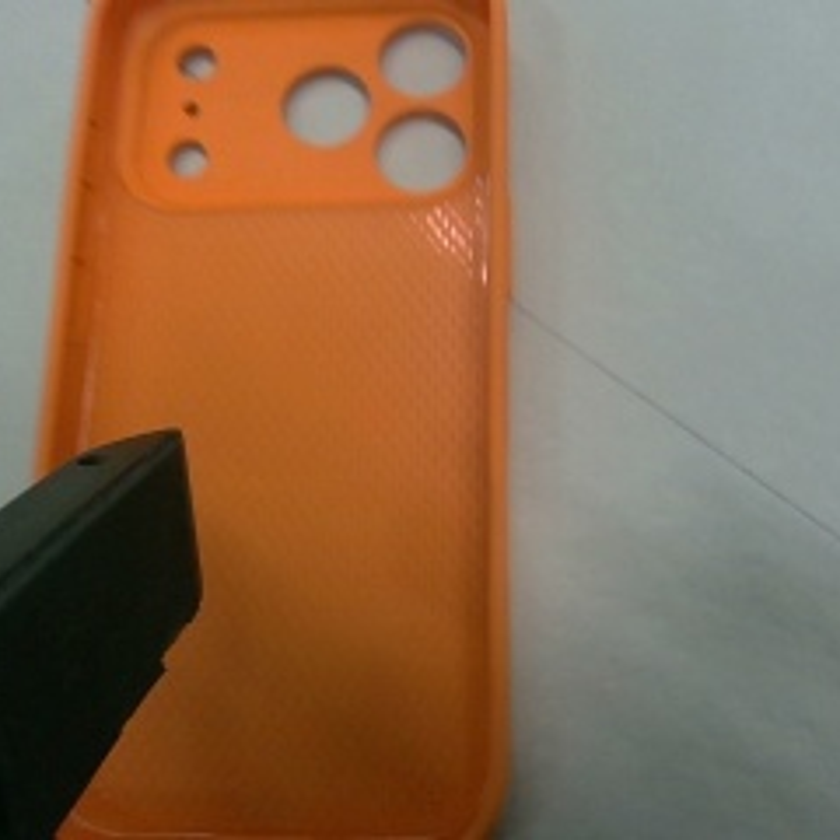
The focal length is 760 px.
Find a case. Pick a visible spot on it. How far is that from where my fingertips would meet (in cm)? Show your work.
Where the fingertips would meet: at (555, 463), depth: about 11.2 cm
Case: at (299, 435), depth: about 13.1 cm
Ahead = object depth - fingertip depth = 13.1 - 11.2 = 1.9 cm
Right of the fingertips: about -4.3 cm
Down from the fingertips: about -0.4 cm
Distance = sqrt(ahead^2 + right^2 + down^2) = sqrt(1.9^2 + (-4.3)^2 + (-0.4)^2) = 4.7 cm
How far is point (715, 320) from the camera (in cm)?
13.4
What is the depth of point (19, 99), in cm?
14.9
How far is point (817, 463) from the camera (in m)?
0.128
